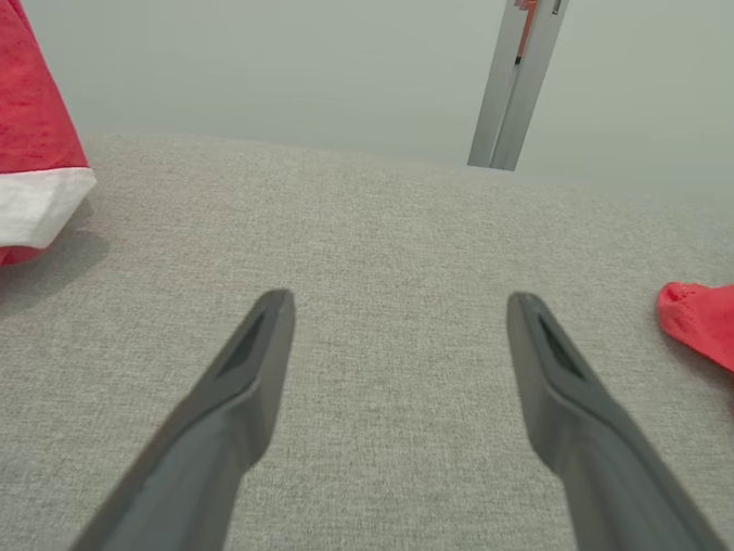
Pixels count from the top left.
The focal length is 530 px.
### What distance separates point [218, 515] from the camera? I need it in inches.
2.8 inches.

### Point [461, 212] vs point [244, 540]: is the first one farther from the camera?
Yes.

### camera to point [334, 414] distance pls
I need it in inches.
8.6 inches.

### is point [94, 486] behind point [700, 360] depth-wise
No.

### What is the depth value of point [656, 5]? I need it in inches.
26.2 inches.

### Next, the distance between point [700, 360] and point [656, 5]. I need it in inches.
23.3 inches.

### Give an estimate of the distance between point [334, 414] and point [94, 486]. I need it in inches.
3.6 inches.

